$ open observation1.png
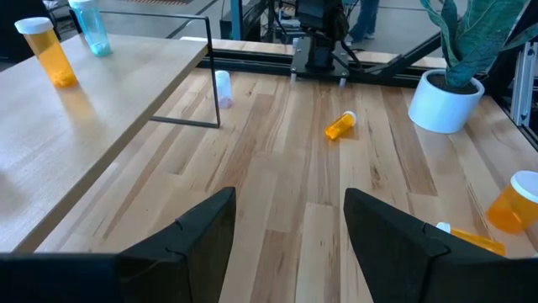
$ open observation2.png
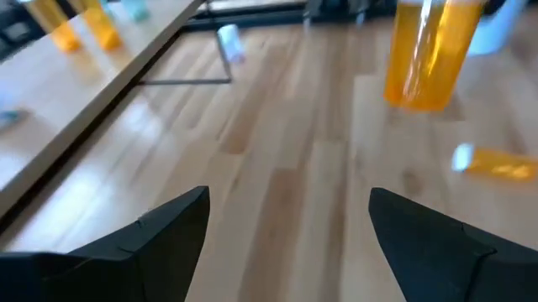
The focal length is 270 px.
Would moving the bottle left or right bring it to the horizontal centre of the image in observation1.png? right
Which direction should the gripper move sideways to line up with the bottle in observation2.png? left
